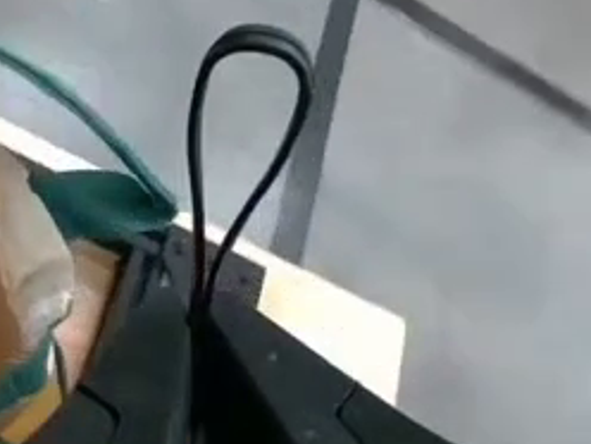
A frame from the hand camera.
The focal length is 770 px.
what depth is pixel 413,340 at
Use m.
1.687
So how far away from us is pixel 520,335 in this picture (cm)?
188.1
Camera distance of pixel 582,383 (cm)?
194.6
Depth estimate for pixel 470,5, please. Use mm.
2193
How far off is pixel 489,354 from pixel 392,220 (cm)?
35.5
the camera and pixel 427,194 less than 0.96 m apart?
no
